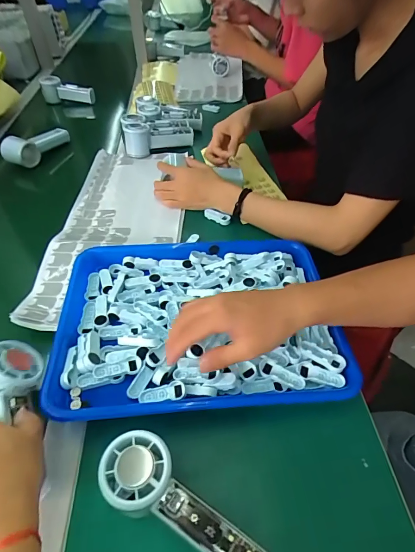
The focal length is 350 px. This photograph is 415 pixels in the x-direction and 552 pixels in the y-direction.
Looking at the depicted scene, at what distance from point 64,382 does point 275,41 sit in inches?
54.18

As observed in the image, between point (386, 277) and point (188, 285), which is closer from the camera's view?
point (386, 277)

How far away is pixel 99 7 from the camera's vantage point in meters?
1.459

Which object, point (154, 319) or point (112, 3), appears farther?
point (112, 3)

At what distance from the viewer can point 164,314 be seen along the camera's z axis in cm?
43.0

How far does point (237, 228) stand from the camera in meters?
0.594

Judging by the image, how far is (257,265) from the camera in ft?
1.603

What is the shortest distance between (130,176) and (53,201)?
0.597 metres

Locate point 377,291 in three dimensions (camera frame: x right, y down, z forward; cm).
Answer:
(17.2, 1.5, 35.3)

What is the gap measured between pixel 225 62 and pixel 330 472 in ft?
3.727

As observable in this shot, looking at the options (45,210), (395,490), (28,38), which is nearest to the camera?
(395,490)

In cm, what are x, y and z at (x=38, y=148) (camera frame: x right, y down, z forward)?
(-35.4, -26.8, 72.9)

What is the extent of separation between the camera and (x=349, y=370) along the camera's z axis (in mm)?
371

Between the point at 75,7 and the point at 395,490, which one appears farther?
the point at 75,7

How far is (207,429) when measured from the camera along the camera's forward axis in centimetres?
37.2

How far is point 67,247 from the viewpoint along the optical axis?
1.746 feet

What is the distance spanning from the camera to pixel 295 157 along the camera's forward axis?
113.4 centimetres

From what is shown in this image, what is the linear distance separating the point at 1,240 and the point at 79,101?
0.519 metres

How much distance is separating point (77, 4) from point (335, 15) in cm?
143.0

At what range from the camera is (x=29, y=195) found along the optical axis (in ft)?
3.669

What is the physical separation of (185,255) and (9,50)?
0.862 m

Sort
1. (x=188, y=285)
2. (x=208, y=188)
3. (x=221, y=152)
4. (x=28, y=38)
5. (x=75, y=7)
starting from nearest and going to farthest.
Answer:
(x=188, y=285) → (x=208, y=188) → (x=221, y=152) → (x=28, y=38) → (x=75, y=7)

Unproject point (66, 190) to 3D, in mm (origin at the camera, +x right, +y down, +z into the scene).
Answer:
(-477, -289, 1180)
